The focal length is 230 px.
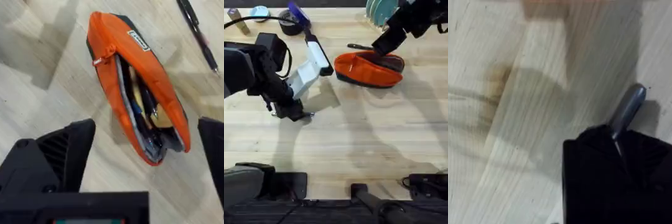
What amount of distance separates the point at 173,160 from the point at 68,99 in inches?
8.07

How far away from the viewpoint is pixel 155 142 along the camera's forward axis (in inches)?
13.29

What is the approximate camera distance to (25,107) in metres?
0.405

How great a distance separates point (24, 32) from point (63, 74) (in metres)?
0.089

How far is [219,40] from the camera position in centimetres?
34.0

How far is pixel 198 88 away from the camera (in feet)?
1.168

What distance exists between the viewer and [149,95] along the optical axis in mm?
336

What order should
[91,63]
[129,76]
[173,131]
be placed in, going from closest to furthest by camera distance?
1. [129,76]
2. [173,131]
3. [91,63]

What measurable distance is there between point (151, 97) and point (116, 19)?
0.121 meters

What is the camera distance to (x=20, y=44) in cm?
38.9

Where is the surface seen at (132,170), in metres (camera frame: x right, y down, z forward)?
(0.036, 0.102, 0.395)

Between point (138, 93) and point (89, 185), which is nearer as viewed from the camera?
point (138, 93)

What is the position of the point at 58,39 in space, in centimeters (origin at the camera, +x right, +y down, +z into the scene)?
(-8.4, -11.6, 37.9)

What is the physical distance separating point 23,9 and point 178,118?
0.975 ft

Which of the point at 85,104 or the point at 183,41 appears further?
the point at 85,104

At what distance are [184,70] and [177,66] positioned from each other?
0.013 m

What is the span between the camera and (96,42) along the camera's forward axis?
0.988ft

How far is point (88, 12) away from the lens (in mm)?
365

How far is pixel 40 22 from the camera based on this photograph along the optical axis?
379mm

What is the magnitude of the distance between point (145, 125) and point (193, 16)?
182 millimetres

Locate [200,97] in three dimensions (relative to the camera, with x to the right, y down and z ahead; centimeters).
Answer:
(14.5, -2.4, 35.7)

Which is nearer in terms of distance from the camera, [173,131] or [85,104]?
[173,131]

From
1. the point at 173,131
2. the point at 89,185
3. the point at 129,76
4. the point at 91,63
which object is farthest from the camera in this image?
the point at 89,185
